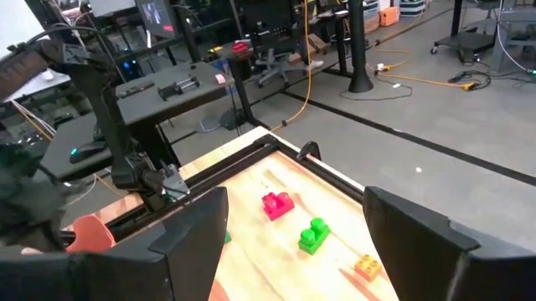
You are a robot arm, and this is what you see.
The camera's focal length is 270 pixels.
Q: how much left or right till im lined up with the green block at pixel column 313, row 235
A: 6.4cm to the right
Q: I'm the arm. In my wrist camera, how far is the green block at pixel column 313, row 235 above or below where I'm pointing?
A: 26.8cm down
Q: How far must the end effector move forward until its tips are level with the green block at pixel column 313, row 235?
A: 32.0cm
